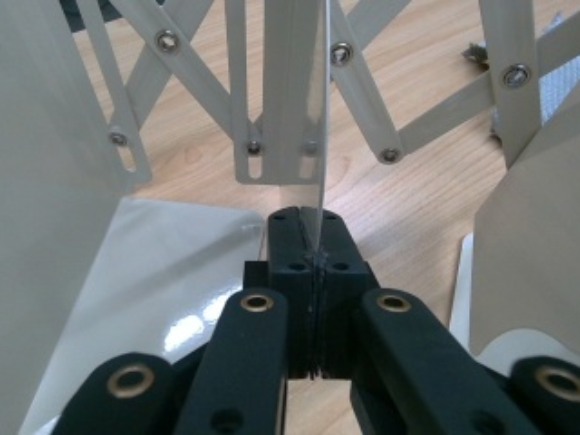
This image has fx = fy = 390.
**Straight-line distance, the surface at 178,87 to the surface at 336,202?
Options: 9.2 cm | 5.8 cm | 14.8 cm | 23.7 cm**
14.8 cm

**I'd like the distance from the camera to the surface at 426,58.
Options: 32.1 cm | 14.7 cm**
32.1 cm

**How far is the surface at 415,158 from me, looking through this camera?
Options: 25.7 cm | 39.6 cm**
25.7 cm

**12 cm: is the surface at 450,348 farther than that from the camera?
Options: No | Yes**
No

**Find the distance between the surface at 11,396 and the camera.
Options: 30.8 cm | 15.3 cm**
15.3 cm

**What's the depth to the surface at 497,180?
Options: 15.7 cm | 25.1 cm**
25.1 cm

